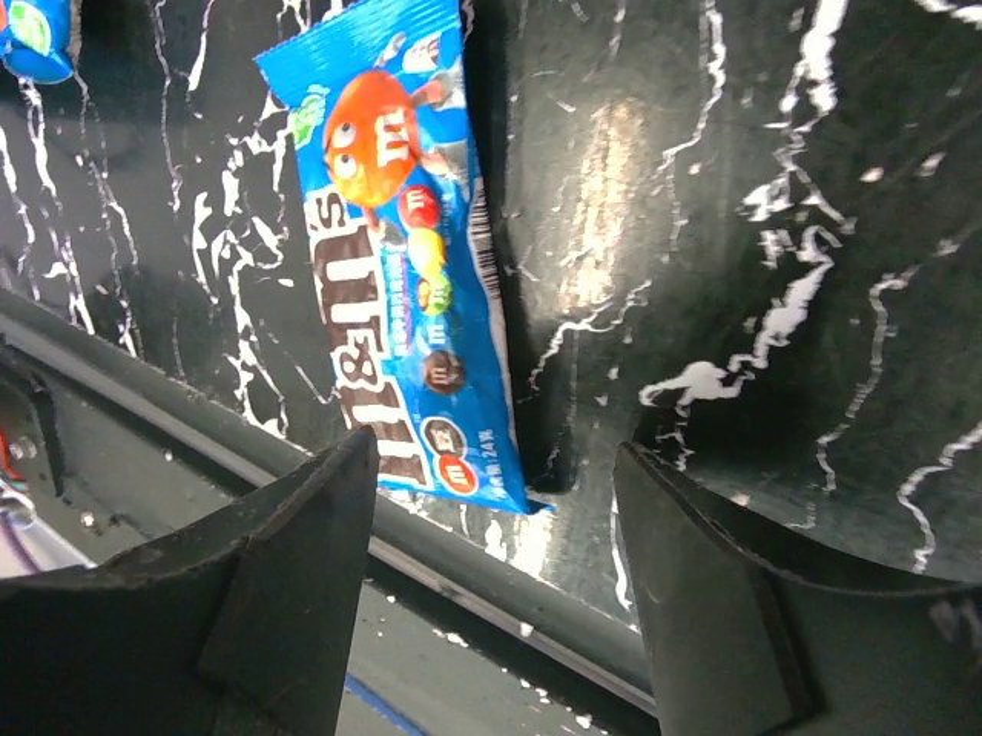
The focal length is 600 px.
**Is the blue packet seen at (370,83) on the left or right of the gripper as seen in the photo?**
left

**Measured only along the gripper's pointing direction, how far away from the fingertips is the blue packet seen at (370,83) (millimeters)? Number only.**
62

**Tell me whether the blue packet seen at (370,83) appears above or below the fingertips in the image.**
above

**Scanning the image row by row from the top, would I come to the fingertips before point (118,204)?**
no

